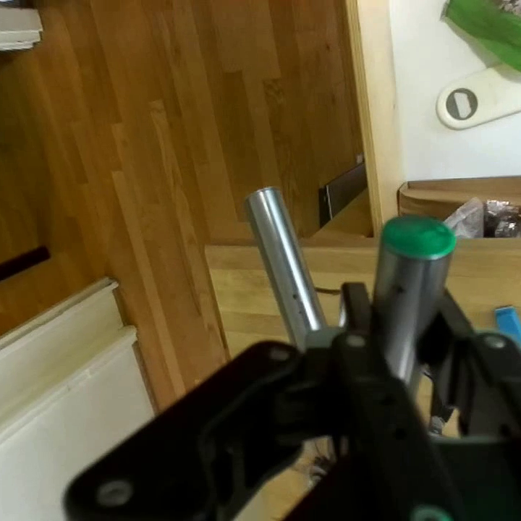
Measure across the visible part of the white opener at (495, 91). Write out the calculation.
Real span ≈ 5.0 cm
Edges: (488, 67), (504, 116)
Span in pixels = √((504 - 488)² + (116 - 67)²) = 52 px
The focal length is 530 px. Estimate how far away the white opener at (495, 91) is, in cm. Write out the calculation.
Distance from the camera = focal length × real span / span in pixels = 530 × 5.0 / 52 = 51.0 cm
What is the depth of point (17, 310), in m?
2.377
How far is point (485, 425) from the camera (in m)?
0.112
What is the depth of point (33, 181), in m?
2.002
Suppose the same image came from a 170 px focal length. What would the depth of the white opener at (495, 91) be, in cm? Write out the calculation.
Distance from the camera = focal length × real span / span in pixels = 170 × 5.0 / 52 = 16.3 cm
